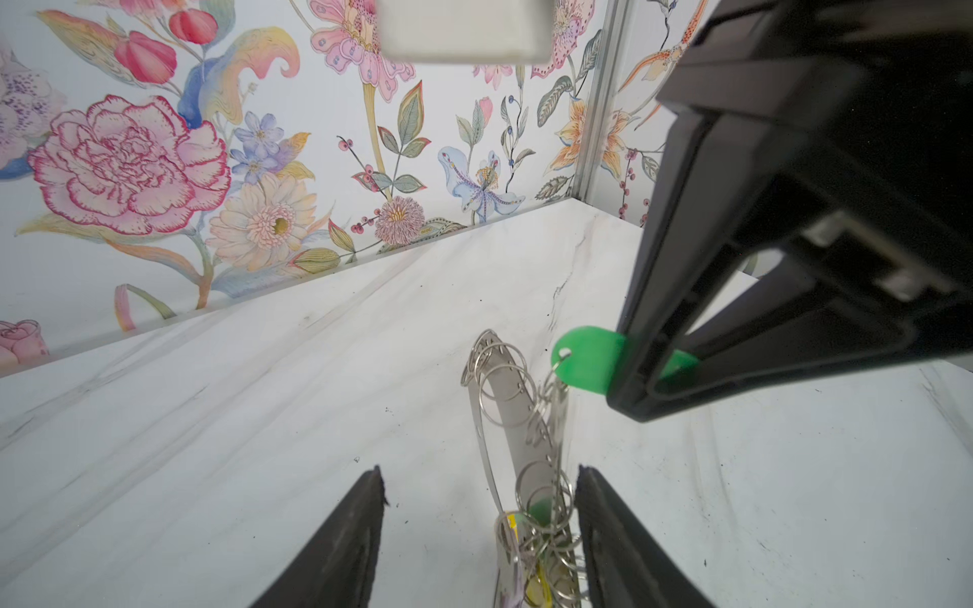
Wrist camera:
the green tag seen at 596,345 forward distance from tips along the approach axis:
2.5 cm.
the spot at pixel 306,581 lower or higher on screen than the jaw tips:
Lower.
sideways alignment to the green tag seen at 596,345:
3.6 cm to the right.
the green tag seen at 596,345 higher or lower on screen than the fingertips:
Higher.
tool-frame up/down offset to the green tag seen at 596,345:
2.8 cm up.
